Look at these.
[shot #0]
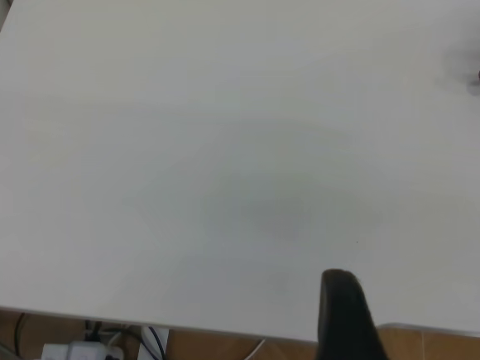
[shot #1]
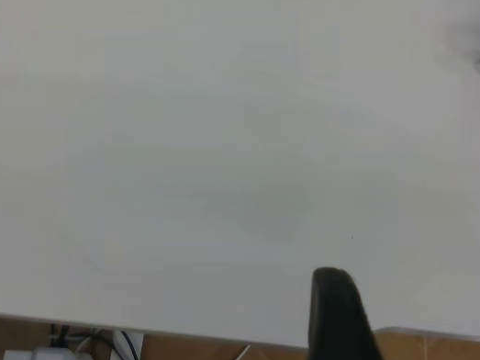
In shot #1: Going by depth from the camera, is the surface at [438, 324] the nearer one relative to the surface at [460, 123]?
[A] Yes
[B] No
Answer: A
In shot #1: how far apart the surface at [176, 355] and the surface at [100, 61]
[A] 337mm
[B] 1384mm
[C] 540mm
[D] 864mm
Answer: D
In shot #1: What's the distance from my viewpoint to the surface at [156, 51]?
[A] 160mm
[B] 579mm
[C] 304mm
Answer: B
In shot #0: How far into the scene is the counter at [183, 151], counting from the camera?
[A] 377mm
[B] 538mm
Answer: B
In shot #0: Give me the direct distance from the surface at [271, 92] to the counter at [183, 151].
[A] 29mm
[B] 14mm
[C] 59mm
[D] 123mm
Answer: D
